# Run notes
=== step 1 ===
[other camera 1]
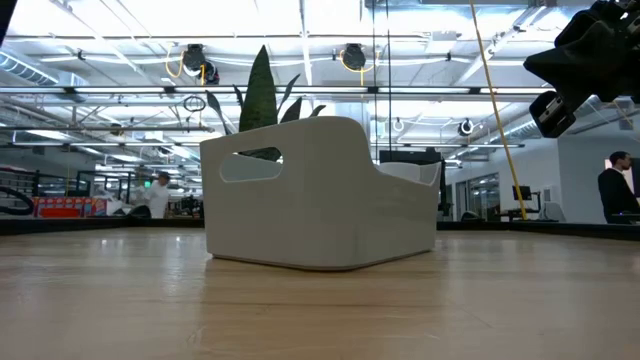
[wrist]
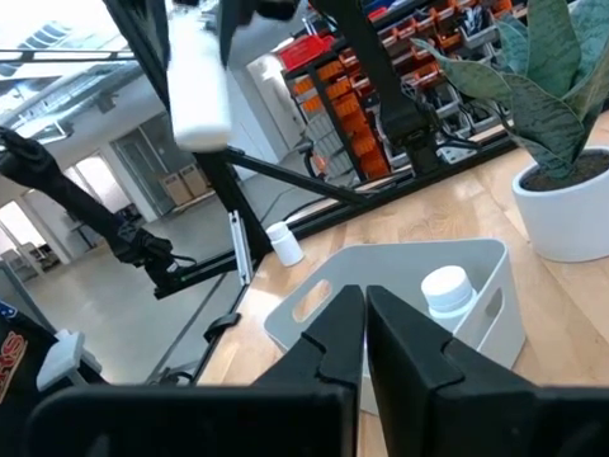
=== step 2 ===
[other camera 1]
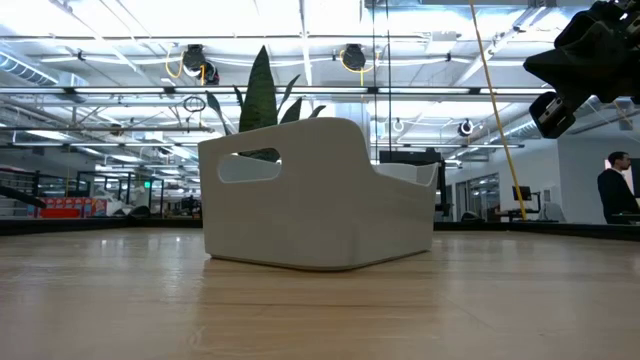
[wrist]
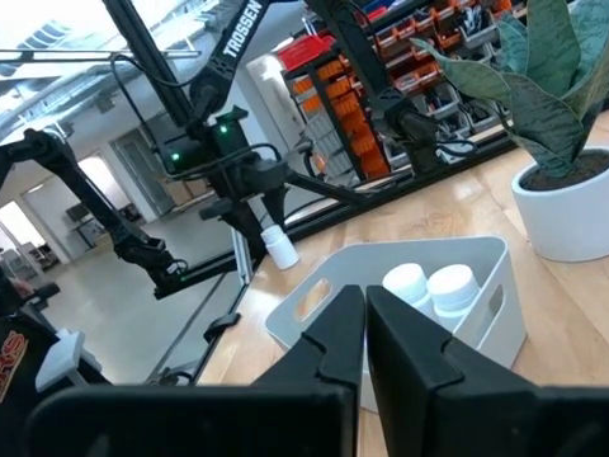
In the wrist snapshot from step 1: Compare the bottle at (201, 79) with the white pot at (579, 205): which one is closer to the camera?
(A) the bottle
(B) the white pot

(A) the bottle

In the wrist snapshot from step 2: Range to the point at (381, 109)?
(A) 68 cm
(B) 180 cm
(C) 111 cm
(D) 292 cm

(A) 68 cm

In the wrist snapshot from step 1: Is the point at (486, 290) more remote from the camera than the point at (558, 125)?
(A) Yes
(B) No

(B) No

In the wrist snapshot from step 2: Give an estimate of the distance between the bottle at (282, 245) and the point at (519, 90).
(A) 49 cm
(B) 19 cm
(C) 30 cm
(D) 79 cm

(A) 49 cm

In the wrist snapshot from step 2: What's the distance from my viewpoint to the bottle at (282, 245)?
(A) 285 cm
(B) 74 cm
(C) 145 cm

(B) 74 cm

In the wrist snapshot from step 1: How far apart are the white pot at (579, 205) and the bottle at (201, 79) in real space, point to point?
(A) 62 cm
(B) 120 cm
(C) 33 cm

(C) 33 cm

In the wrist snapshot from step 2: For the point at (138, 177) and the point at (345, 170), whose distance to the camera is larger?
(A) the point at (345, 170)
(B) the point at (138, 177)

(B) the point at (138, 177)

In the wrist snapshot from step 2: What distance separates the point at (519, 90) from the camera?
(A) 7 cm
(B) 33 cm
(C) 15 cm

(B) 33 cm

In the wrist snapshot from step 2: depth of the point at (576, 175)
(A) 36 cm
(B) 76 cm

(A) 36 cm

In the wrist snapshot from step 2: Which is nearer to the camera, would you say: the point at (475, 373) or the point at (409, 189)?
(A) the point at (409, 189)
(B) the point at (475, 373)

(B) the point at (475, 373)

